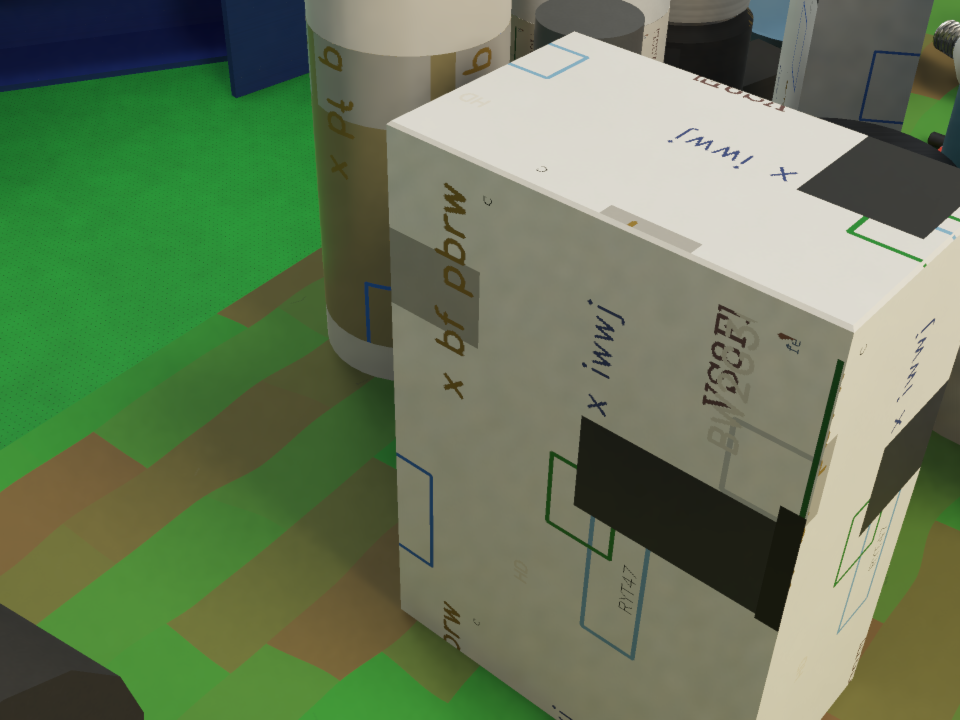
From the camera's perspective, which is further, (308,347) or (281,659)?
(308,347)

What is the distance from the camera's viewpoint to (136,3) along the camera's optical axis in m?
2.285

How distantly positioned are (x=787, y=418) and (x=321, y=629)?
0.586 ft

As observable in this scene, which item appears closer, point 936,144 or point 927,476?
point 927,476

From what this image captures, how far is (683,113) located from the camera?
10.85 inches

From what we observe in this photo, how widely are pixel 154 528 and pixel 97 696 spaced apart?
0.605 ft

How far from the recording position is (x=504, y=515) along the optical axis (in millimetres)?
310

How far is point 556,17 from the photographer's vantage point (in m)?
0.340

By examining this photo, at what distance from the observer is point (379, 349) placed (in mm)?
446

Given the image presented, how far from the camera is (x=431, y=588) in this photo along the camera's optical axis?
1.150 feet

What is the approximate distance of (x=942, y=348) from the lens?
0.268 meters

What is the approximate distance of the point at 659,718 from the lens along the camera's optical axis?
306 mm

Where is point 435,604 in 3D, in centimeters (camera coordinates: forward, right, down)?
(35.3, -1.3, 6.9)

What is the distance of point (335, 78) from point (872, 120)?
0.210m

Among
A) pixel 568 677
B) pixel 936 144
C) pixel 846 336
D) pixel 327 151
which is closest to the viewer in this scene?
pixel 846 336

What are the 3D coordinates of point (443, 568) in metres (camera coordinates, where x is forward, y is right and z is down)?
(0.341, -0.010, 0.057)

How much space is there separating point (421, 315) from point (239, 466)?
14.6 cm
